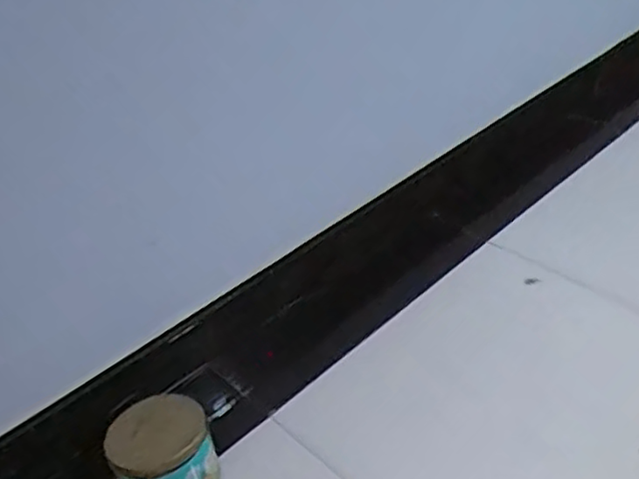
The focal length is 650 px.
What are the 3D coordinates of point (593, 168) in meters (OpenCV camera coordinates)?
(0.634, -0.164, 1.478)

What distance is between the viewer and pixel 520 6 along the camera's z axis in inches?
60.18

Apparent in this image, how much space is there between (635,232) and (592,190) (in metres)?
0.140

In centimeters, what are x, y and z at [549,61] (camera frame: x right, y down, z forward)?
(57.2, -44.2, 159.4)

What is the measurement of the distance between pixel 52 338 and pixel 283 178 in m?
0.392

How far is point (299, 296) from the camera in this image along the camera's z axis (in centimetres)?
117.1

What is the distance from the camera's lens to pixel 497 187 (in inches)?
62.17

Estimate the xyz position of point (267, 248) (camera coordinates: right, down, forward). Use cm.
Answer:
(-8.5, 1.5, 107.5)

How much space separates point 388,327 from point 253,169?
0.406 meters

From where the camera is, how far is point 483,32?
138.4 centimetres

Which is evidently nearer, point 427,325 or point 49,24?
point 49,24

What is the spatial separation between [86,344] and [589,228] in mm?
989

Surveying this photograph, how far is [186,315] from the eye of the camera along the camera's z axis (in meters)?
1.033

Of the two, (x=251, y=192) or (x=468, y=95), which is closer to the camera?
(x=251, y=192)

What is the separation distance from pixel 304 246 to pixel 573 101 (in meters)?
0.978

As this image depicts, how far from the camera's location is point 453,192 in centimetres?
143.7

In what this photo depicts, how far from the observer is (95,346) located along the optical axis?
0.916 metres

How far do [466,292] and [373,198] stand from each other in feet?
0.824

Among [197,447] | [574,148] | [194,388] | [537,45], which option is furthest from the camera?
[574,148]

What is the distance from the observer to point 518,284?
1240 mm

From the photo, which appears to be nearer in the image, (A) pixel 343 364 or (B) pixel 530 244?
(A) pixel 343 364

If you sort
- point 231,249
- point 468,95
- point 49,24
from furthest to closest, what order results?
point 468,95, point 231,249, point 49,24

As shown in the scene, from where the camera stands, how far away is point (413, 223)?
4.417ft
